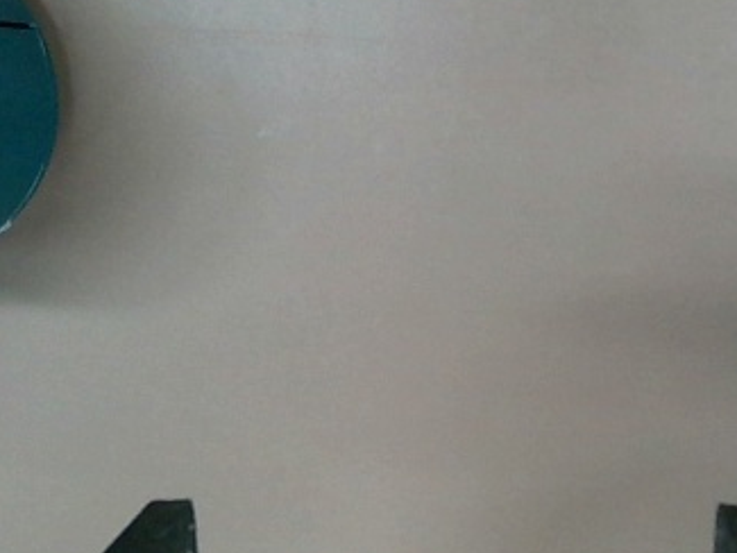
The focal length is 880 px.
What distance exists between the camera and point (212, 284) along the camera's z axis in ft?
2.12

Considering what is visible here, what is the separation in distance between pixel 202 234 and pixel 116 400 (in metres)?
0.14

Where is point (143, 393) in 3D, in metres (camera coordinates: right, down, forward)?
(-0.158, 0.083, 0.672)

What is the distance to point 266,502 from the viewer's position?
677 mm

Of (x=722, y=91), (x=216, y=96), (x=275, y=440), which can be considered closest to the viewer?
(x=722, y=91)

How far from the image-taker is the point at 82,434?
686mm

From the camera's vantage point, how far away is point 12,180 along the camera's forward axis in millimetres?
603

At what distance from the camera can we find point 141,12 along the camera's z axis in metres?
0.61

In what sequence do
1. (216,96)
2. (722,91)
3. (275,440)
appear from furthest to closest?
(275,440)
(216,96)
(722,91)

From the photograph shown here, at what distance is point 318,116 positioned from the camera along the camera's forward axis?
0.61 metres

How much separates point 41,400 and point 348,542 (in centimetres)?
24.5

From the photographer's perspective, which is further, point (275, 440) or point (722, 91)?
point (275, 440)

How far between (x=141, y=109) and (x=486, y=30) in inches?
9.52

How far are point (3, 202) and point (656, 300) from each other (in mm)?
441

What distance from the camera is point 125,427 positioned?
0.68 m

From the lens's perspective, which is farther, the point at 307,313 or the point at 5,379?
the point at 5,379

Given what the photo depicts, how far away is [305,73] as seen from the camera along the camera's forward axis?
1.981 feet

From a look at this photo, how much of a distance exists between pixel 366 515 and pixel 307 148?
27.3 cm

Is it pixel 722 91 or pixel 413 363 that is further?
pixel 413 363

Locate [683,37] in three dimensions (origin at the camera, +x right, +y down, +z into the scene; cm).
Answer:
(21.1, -16.1, 56.0)

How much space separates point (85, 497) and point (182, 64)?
32.7 cm

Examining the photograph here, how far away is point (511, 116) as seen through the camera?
58.9 cm

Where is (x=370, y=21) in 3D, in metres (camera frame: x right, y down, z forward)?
(0.002, -0.172, 0.590)
